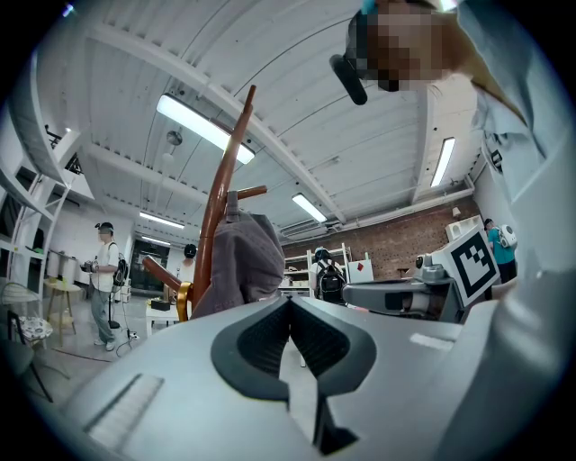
Question: Give the depth of the rack pole at 220,197 relative to the camera. (Unit: centimetres) Format: JSON
Answer: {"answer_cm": 22}

Question: Camera distance of pixel 358,180, in centimetres? Format: JSON
Answer: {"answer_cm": 246}

Question: How far from the camera would you say pixel 324,237 is, in centimetres? Format: JSON
Answer: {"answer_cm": 446}

Question: Quick one: the cap at 240,263 nearer the lens than pixel 375,174? Format: JSON
Answer: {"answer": true}

Question: Pixel 254,209 is it farther from camera than pixel 395,161? Format: JSON
Answer: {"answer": true}

Question: Of pixel 225,210 and pixel 229,234, which has the smaller depth? Format: JSON
Answer: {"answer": "pixel 229,234"}

